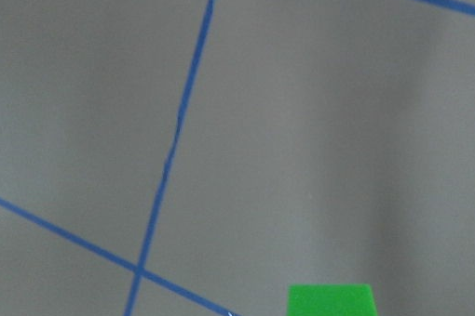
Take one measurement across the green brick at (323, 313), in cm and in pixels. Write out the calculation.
Physical span ~ 3.0 cm
Opposite edges: (287, 313), (376, 313)
Span in pixels = 376 - 287 = 89 px
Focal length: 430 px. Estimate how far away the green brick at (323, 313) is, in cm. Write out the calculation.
Distance from the camera = focal length * physical span / span in pixels = 430 * 3.0 / 89 = 14.5 cm
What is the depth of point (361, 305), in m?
0.148
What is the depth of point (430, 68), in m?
0.422
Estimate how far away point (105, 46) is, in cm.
51.2
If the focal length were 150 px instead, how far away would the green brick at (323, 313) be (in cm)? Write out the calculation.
Distance from the camera = focal length * physical span / span in pixels = 150 * 3.0 / 89 = 5.1 cm
